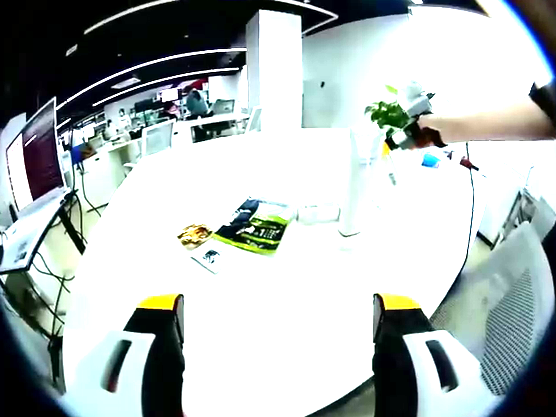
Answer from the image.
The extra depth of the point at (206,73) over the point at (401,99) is 401.1 cm.
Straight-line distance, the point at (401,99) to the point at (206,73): 600.3 cm.
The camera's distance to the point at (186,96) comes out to 363.0 cm.
